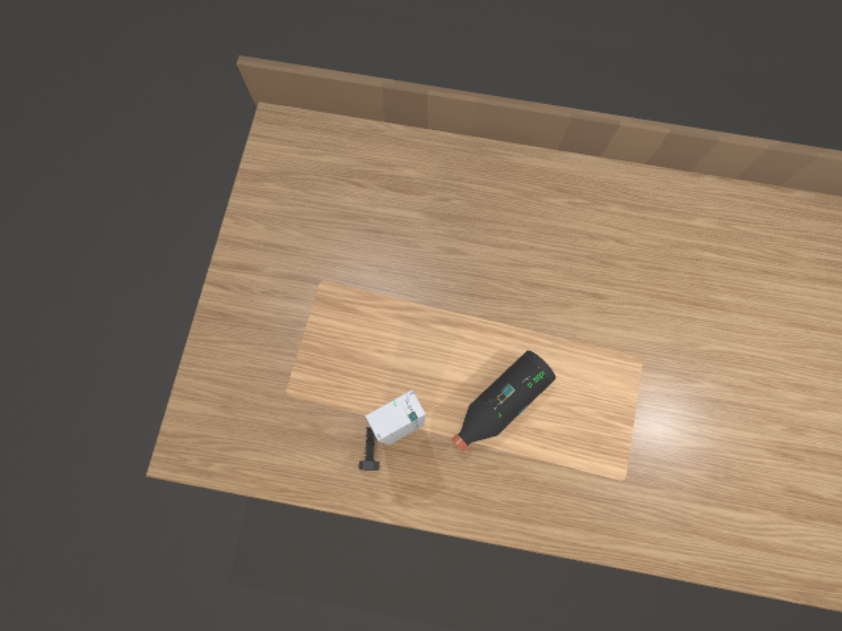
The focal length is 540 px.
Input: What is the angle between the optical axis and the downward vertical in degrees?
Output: 15
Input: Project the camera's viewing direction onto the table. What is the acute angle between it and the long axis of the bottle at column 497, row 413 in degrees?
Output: 47
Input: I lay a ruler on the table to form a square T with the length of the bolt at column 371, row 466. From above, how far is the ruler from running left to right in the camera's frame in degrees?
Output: 1
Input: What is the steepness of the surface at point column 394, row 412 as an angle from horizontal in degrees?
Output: 0
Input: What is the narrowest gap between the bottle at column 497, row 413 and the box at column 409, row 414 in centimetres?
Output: 5.1
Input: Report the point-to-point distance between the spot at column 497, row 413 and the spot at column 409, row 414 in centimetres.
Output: 23.6
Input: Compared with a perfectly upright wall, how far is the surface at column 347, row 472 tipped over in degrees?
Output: 90
